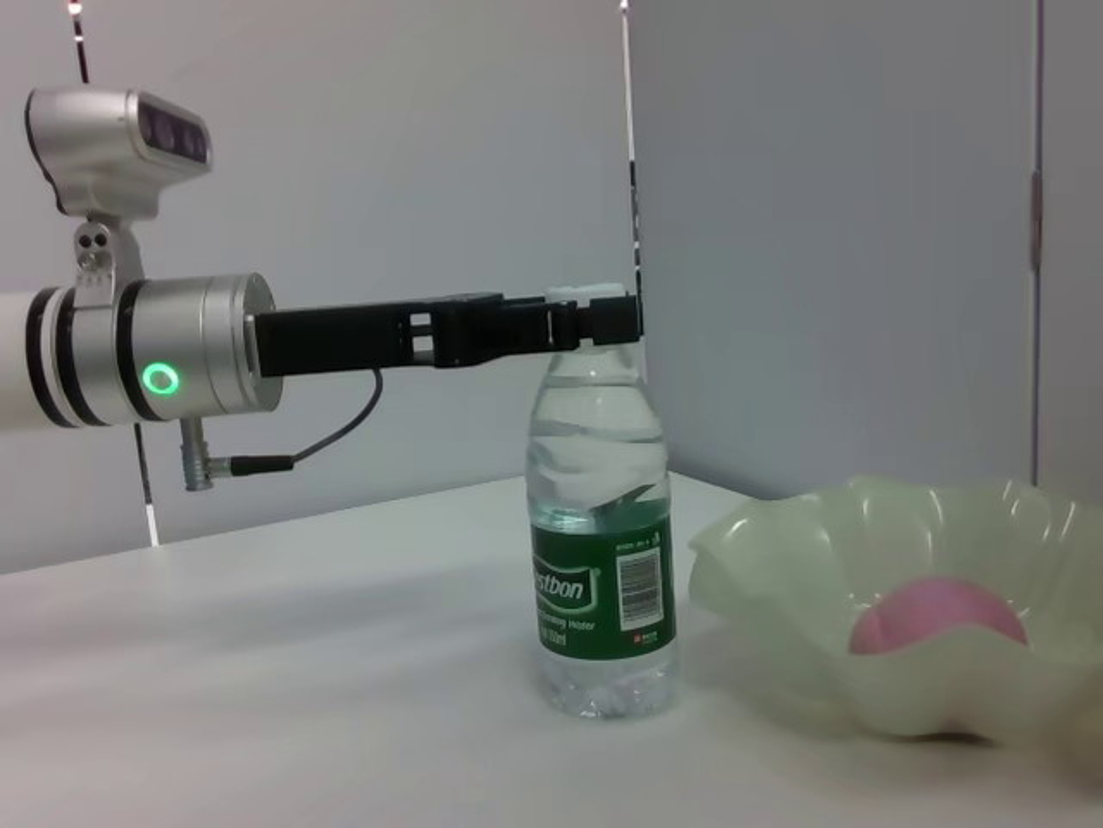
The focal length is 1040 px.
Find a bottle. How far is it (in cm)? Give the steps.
Pixel: (600, 552)
Edges: (588, 345), (613, 715)
Size in the image = √((613 − 588)² + (715 − 345)²) = 371 px
True size ≈ 15.3 cm
Distance = focal length × true size ÷ size in the image = 1040 × 15.3 ÷ 371 = 42.9 cm
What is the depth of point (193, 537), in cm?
76.5
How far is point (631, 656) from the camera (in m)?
0.425
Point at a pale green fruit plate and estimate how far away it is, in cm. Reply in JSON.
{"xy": [774, 570], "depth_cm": 50.2}
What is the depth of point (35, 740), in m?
0.452
